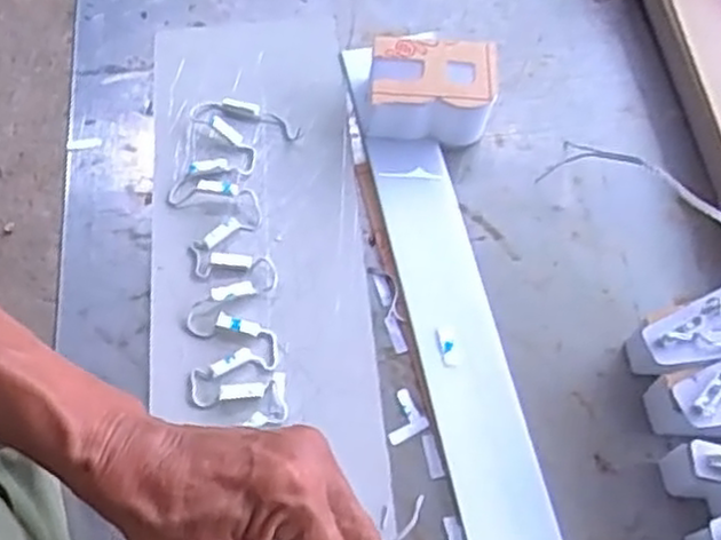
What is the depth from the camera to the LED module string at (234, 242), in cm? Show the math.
Edge pixels: (238, 99), (227, 414)
Actual size parallel to the image plane ≈ 20.5 cm
Size in the image = sqrt((238 - 227)^2 + (414 - 99)^2) = 315 px
Focal length ≈ 830 px
Depth = focal length * actual size / size in the image = 830 * 20.5 / 315 = 54.0 cm
